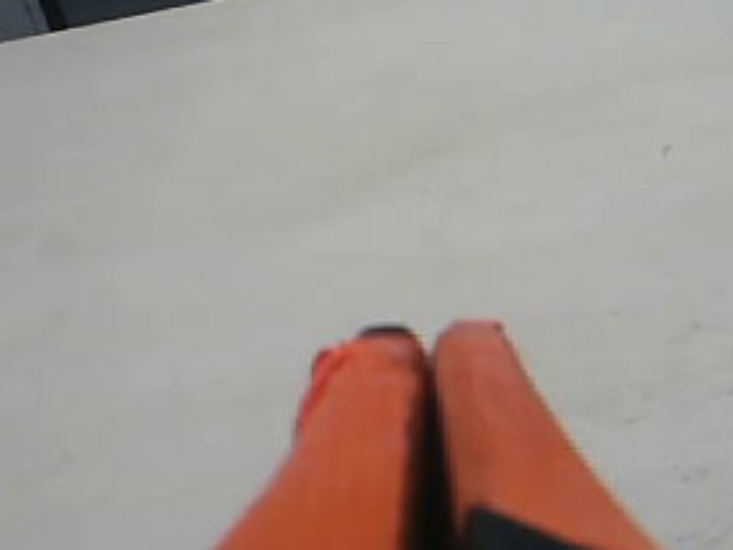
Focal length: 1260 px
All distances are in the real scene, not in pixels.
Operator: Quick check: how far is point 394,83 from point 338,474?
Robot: 52.0 cm
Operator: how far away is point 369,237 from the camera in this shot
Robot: 50.0 cm
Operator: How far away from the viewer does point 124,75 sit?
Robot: 67.2 cm
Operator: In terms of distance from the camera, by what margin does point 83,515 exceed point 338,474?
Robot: 32.5 cm
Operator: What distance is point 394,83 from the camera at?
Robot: 60.0 cm
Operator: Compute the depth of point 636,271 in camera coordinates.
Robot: 44.7 cm
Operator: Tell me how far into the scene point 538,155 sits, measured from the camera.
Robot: 52.1 cm
